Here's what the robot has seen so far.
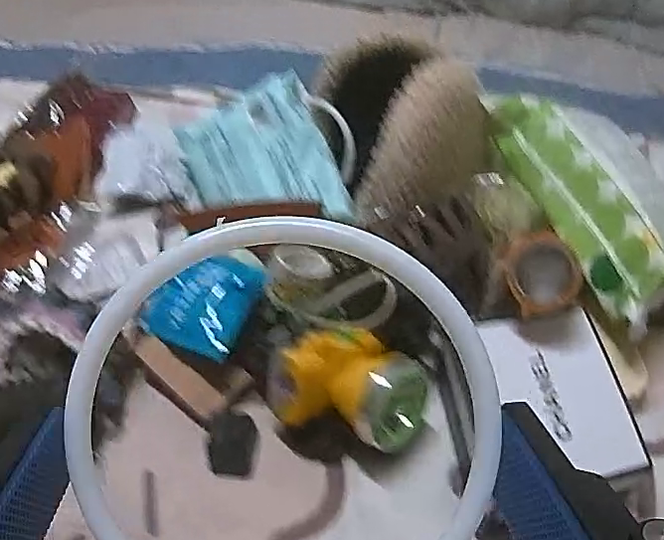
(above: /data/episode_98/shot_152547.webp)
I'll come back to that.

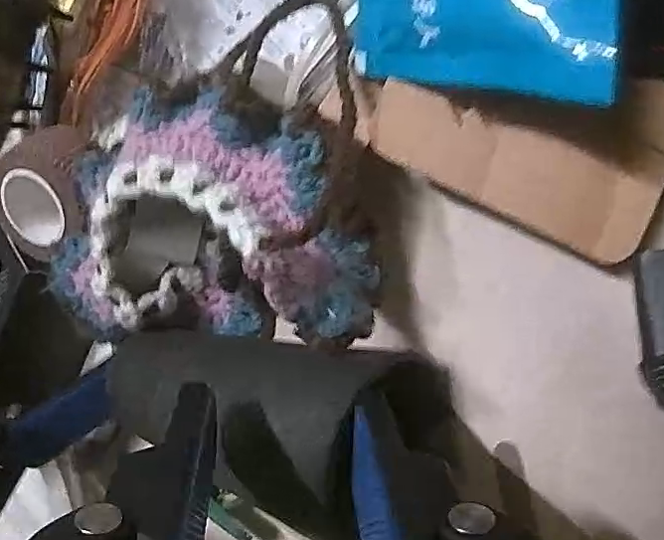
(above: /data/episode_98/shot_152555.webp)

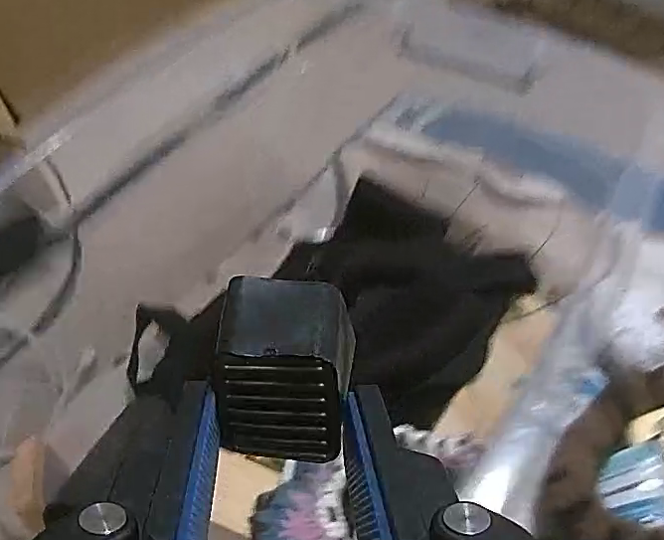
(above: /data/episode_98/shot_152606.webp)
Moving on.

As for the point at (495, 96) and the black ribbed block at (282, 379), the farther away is the point at (495, 96).
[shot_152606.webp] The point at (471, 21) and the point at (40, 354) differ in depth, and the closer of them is the point at (471, 21).
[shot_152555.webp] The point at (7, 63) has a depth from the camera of 7.2 inches.
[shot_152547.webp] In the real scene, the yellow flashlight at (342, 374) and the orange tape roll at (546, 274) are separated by 4.9 inches, point to point.
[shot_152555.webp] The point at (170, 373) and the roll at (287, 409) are 1.7 inches apart.
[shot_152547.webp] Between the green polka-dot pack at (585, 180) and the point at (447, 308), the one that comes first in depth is the point at (447, 308).
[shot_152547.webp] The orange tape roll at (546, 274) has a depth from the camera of 12.8 inches.
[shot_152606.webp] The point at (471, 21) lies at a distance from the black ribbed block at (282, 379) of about 11.5 inches.
